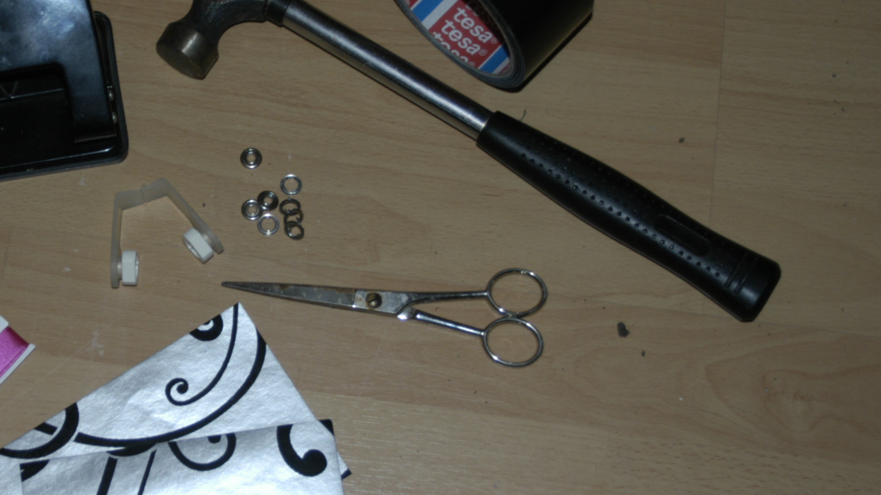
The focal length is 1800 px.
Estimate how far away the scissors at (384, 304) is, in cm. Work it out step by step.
Edges: (221, 283), (546, 285)
True size across the line of sight ≈ 15.9 cm
Apparent size = √((546 - 221)² + (285 - 283)²) = 325 px
Distance from the camera = focal length × true size / apparent size = 1800 × 15.9 / 325 = 88.1 cm
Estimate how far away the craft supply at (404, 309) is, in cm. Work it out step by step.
Edges: (222, 283), (546, 283)
True size across the line of sight ≈ 15.8 cm
Apparent size = 546 - 222 = 324 px
Distance from the camera = focal length × true size / apparent size = 1800 × 15.8 / 324 = 87.8 cm
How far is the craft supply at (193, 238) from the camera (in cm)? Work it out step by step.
Edges: (110, 285), (223, 247)
True size across the line of sight ≈ 5.9 cm
Apparent size = √((223 - 110)² + (285 - 247)²) = 119 px
Distance from the camera = focal length × true size / apparent size = 1800 × 5.9 / 119 = 89.2 cm
